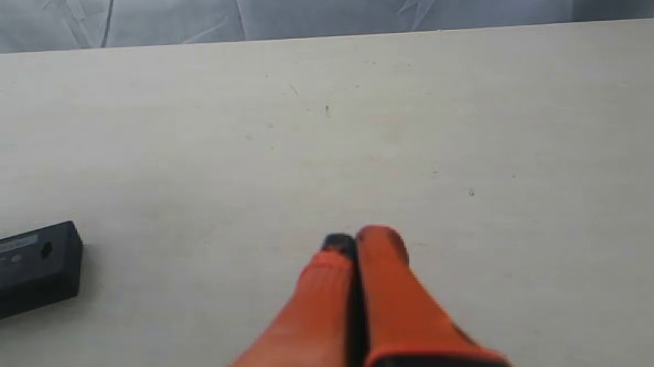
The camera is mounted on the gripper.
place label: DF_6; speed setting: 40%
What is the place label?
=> DF_6
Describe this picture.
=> An orange gripper with its fingers together is over a pale, lightly marked surface, with a black boxy object at the left and grey material along the top.
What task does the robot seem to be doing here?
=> No clear task; the gripper is empty
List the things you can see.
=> Orange gripper, black boxy object, pale surface, grey material, dark cord
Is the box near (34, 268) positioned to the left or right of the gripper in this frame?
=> My answer: left.
